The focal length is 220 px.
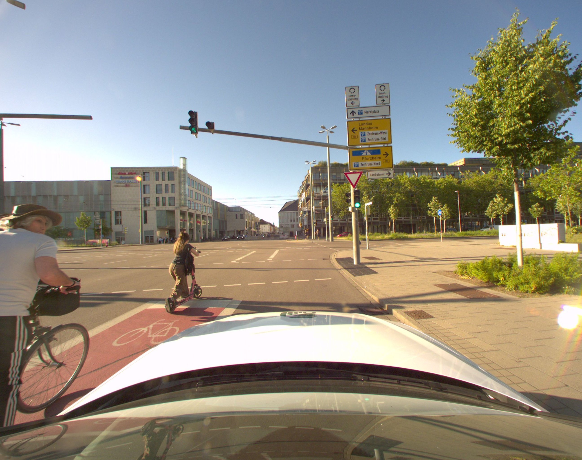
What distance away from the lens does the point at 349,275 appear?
7420 millimetres

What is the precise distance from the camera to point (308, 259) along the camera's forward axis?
11.9 m

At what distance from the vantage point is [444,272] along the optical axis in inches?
276

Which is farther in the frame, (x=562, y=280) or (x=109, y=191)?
(x=109, y=191)

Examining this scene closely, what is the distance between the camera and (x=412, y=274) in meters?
6.81

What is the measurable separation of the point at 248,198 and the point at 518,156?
97.3 ft

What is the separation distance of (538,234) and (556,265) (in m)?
11.1

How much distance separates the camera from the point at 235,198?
32319 mm

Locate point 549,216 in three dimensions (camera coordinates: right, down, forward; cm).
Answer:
(7866, -383, 6738)

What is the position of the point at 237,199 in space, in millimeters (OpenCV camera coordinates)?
(-8593, -4359, 32557)

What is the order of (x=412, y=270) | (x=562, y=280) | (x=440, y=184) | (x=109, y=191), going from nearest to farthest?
1. (x=562, y=280)
2. (x=412, y=270)
3. (x=440, y=184)
4. (x=109, y=191)

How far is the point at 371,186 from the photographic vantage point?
187 ft

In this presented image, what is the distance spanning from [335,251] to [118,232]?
217 ft

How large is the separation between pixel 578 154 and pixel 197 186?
79.0 m

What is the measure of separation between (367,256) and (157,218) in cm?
6356

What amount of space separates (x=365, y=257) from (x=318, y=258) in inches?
99.3

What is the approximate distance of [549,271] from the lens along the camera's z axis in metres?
4.92

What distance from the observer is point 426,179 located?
58.9 meters

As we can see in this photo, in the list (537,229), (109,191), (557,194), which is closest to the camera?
(537,229)

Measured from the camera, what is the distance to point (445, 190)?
6067 cm

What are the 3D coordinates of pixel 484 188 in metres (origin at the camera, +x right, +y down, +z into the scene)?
(51.14, -10.65, 58.84)

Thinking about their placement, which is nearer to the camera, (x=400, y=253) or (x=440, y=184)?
(x=400, y=253)

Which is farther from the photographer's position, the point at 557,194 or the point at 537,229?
the point at 557,194
